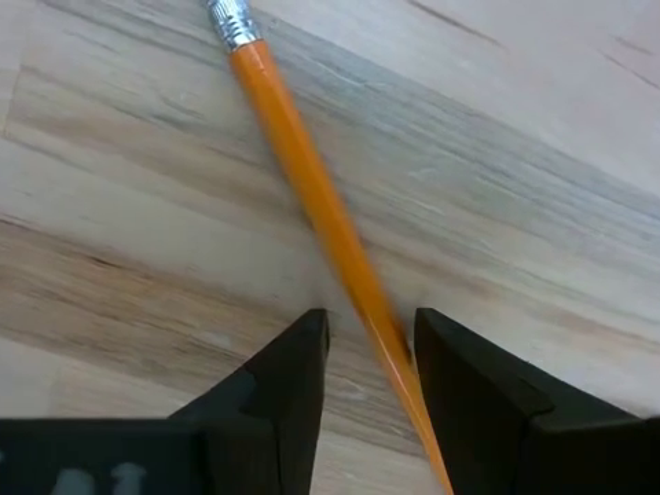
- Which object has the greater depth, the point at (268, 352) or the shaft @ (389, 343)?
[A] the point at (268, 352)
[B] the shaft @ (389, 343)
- [B]
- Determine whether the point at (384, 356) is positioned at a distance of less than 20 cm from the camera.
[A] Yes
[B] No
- [A]
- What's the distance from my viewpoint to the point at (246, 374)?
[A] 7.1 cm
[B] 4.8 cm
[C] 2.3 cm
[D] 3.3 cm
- [A]
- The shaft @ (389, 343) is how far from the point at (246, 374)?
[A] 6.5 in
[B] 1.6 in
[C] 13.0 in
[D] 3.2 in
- [B]
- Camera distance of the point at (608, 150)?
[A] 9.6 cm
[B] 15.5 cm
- [A]
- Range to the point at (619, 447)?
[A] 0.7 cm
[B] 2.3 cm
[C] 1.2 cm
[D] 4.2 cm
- [D]
